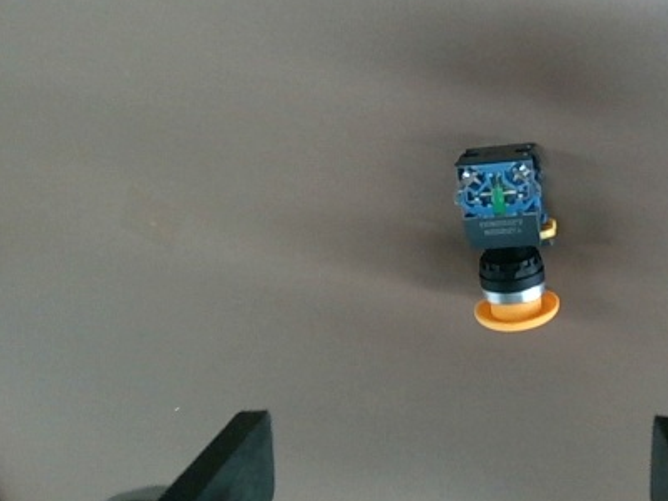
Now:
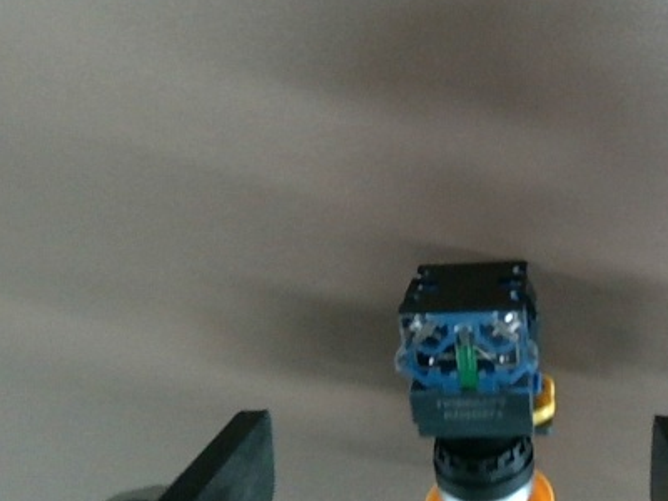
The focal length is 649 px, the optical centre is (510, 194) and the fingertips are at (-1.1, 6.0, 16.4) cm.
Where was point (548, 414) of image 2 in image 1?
[550, 234]
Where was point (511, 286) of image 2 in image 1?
[524, 152]
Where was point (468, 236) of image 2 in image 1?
[496, 129]
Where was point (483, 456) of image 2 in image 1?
[510, 262]
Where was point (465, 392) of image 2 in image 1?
[497, 216]
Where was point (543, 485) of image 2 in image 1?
[552, 295]
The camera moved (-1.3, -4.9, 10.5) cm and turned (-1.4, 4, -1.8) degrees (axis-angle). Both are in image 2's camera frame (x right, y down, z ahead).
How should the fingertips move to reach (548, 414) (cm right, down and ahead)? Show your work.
Match in image 1: (550, 234)
Lens distortion: small
With the camera's turn undone = (550, 234) rotated by (1.4, -4, 1.8) degrees = (504, 219)
Shift in y = 219 - 414 = -195 px
Pixels from centre = 219 - 194 = 25 px
Depth = (focal length * move down - pixels from centre * move ahead) / shift = (649 * (-4.9) - 25 * 10.5) / (-195) = (-3180.1 - 262.5) / (-195) = -3442.6 / (-195) = 17.7 cm
Right of the camera = (x - centre x) * depth / focal length = (548 - 510) * 17.7 / 649 = 1.0 cm
Down from the camera = (y - centre y) * depth / focal length = (414 - 194) * 17.7 / 649 = 6.0 cm
From the fingertips = (right, down, depth) - fingertips = (1.0, 6.0, 17.7) - (-1.1, 6.0, 16.4) = (2.1, 0.0, 1.3) cm
Between the fingers? maybe
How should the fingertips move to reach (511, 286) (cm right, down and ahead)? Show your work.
Match in image 1: (524, 152)
Lens distortion: small
With the camera's turn undone = (524, 152) rotated by (1.4, -4, 1.8) degrees = (480, 136)
Shift in y = 136 - 286 = -150 px
Pixels from centre = 136 - 194 = -58 px
Depth = (focal length * move down - pixels from centre * move ahead) / shift = (649 * (-4.9) - (-58) * 10.5) / (-150) = (-3180.1 - (-609)) / (-150) = -2571.1 / (-150) = 17.1 cm
Right of the camera = (x - centre x) * depth / focal length = (511 - 510) * 17.1 / 649 = 0.0 cm
Down from the camera = (y - centre y) * depth / focal length = (286 - 194) * 17.1 / 649 = 2.4 cm
From the fingertips = (right, down, depth) - fingertips = (0.0, 2.4, 17.1) - (-1.1, 6.0, 16.4) = (1.1, -3.6, 0.7) cm
Between the fingers? no
